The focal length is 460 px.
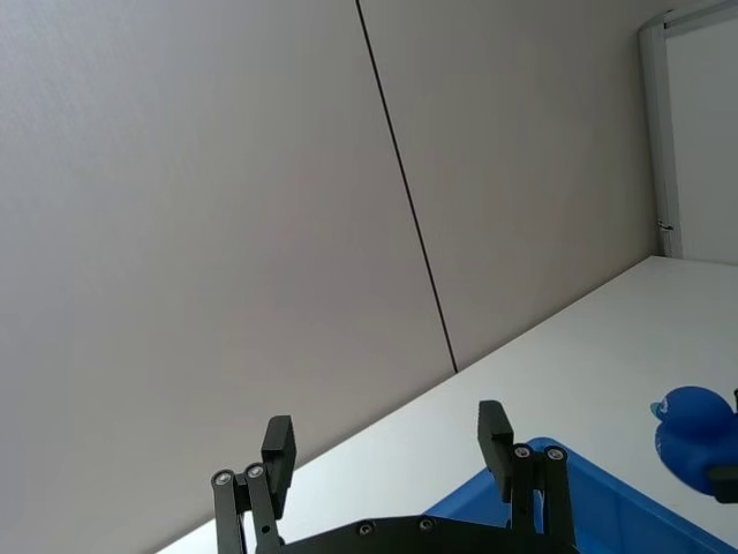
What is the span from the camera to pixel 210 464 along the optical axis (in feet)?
1.556

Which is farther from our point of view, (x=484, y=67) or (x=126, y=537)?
(x=484, y=67)

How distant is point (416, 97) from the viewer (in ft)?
1.715

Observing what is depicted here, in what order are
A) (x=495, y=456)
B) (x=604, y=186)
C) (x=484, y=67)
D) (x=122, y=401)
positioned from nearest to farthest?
(x=495, y=456) → (x=122, y=401) → (x=484, y=67) → (x=604, y=186)

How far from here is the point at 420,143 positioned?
0.534 metres

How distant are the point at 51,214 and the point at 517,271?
0.540 metres

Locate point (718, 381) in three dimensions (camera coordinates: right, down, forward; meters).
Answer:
(0.349, 0.112, 0.451)

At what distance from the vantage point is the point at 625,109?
0.673 m

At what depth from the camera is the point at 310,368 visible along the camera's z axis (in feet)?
1.683

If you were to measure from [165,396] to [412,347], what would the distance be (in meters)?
0.286

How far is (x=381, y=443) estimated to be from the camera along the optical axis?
502 mm

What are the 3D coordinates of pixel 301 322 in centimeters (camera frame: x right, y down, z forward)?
(-7.6, 5.8, 50.0)

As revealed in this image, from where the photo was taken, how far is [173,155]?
1.376ft

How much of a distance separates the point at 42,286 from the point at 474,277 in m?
0.472

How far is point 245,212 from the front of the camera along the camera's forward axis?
0.456 metres

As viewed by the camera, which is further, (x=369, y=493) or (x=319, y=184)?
(x=319, y=184)

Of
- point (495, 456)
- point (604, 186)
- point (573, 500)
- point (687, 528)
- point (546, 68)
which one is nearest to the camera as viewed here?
point (495, 456)

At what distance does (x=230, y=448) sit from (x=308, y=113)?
0.362m

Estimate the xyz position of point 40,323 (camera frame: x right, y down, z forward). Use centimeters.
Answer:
(-28.6, 4.7, 39.0)

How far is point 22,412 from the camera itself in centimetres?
39.1

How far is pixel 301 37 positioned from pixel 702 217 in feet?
2.004

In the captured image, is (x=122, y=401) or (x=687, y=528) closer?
(x=687, y=528)

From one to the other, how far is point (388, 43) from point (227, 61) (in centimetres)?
17.7
